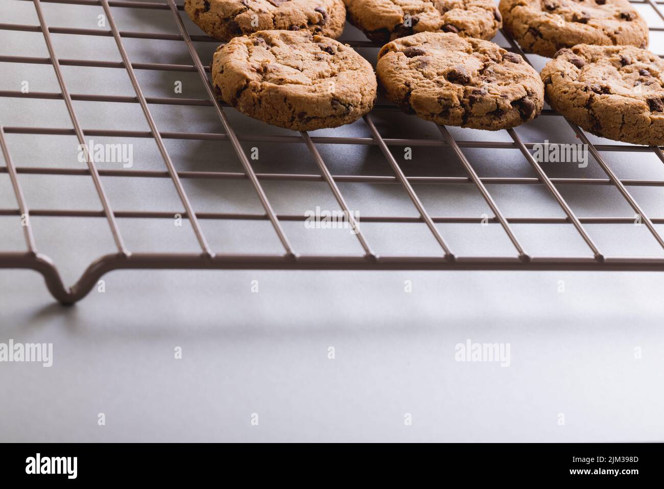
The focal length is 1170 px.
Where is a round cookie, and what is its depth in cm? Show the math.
Location: (294, 79)
Edge pixels: (212, 66), (375, 92)
Apparent span = √((375 − 212)² + (92 − 66)²) = 165 px
Actual span ≈ 5.7 cm
Distance from the camera = focal length × actual span / apparent span = 1170 × 5.7 / 165 = 40.4 cm
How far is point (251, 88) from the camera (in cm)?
39.7
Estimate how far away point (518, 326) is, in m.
0.36
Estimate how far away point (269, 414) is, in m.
0.33
